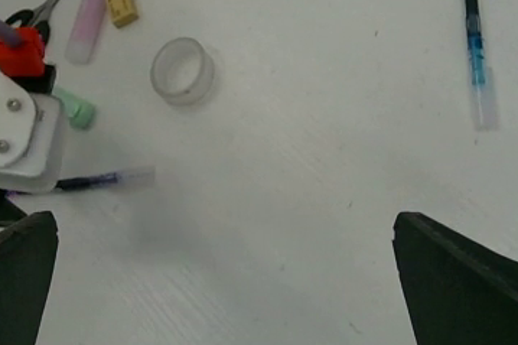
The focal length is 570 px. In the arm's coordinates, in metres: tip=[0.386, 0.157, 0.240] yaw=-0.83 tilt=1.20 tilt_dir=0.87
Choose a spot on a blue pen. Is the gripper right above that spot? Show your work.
Blue pen: pixel (481, 77)
Going straight down, the gripper lands at: (353, 290)
Gap right in the picture ~ 0.098 m
Gap up in the picture ~ 0.135 m
Picture right, in the arm's axes = (cos(yaw), sin(yaw)) = (cos(-0.83), sin(-0.83)) = (0.675, -0.738)
Picture up, in the arm's axes = (-sin(yaw), cos(yaw)) = (0.738, 0.675)
Move = gap right * picture right + gap up * picture up = 0.098 * (0.675, -0.738) + 0.135 * (0.738, 0.675) = (0.166, 0.019) m
Goal = tip + move = (0.386, 0.157) + (0.166, 0.019) = (0.552, 0.176) m
Distance to move = sqrt(0.166**2 + 0.019**2) = 0.167 m
Lined up (within 0.02 m)? 0.167 >= 0.02, so no
